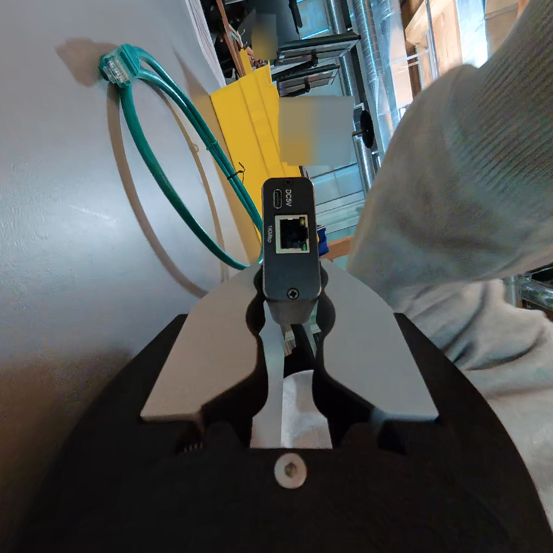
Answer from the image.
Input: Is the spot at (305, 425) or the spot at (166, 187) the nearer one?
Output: the spot at (166, 187)
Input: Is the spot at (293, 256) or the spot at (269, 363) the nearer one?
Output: the spot at (293, 256)
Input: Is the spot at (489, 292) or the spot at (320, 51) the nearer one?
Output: the spot at (489, 292)
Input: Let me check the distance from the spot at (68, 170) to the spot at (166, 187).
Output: 1.8 inches
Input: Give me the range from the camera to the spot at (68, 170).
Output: 4.1 inches
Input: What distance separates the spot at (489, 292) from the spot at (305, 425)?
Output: 10.0 inches
